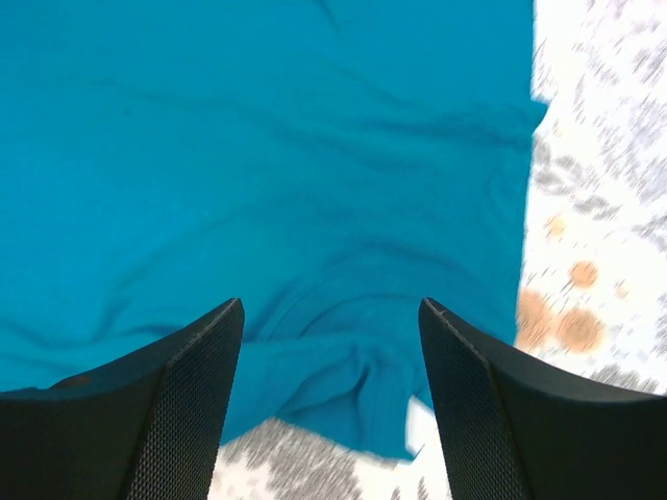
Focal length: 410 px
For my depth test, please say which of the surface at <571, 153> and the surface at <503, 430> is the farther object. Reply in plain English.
I'd go with the surface at <571, 153>.
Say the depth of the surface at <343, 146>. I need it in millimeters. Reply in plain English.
Depth: 277 mm.
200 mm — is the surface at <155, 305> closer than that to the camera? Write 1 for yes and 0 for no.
0
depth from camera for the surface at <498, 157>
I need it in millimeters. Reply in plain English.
Roughly 278 mm from the viewpoint.
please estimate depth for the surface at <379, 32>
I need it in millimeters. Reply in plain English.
It's 284 mm away.
